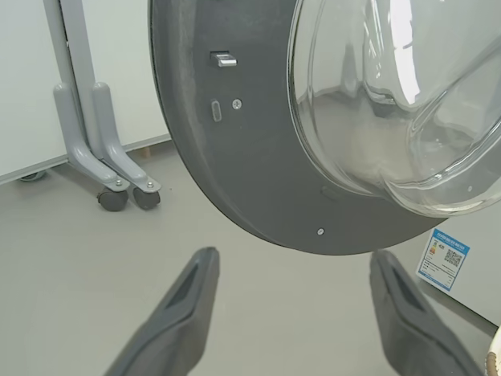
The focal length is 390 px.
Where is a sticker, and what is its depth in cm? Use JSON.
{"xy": [445, 254], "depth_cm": 68.5}
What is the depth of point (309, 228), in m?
0.393
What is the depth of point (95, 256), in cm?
77.7
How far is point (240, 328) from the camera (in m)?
0.650
